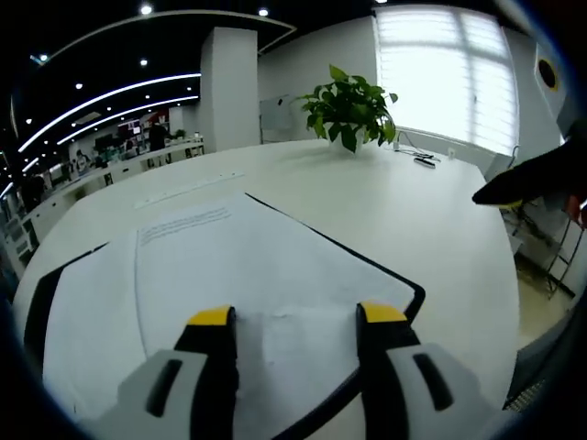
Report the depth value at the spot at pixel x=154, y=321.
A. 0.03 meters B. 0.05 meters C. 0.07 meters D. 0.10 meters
D.
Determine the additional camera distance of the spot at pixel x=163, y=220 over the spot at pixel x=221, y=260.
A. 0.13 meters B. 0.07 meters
B.
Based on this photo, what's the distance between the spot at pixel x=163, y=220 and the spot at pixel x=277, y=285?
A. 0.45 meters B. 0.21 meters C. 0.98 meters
B.
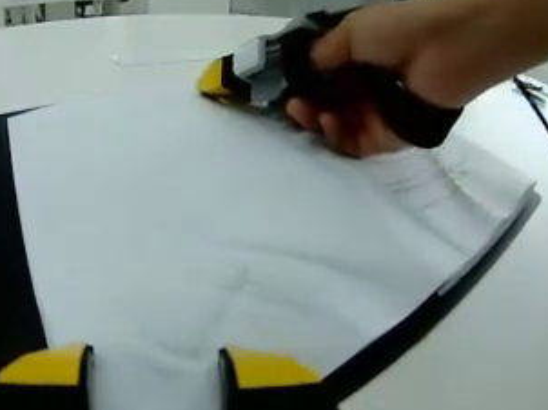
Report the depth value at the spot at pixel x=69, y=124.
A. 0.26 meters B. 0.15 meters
A.
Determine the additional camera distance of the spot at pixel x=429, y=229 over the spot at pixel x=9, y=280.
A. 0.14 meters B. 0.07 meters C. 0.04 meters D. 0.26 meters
B.
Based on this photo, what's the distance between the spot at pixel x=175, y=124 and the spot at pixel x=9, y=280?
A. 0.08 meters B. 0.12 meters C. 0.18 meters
C.
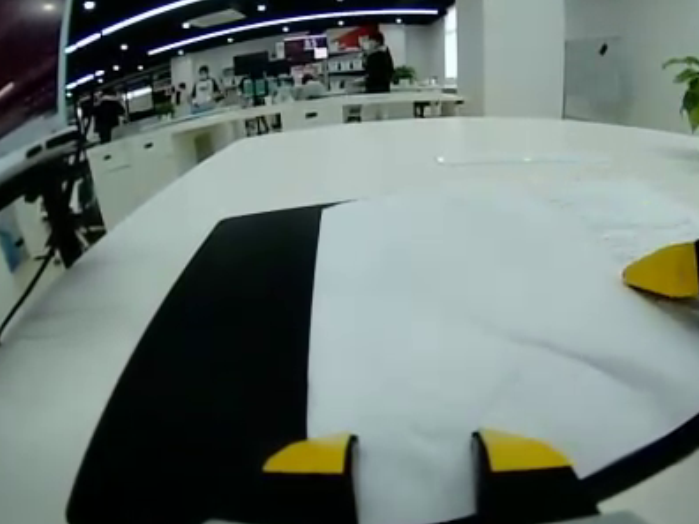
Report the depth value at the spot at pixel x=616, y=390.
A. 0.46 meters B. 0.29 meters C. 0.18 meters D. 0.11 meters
D.
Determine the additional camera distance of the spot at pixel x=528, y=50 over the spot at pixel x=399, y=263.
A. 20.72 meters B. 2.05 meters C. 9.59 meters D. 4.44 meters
B.
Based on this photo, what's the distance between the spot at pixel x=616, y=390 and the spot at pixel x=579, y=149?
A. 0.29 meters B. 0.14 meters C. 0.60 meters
C.
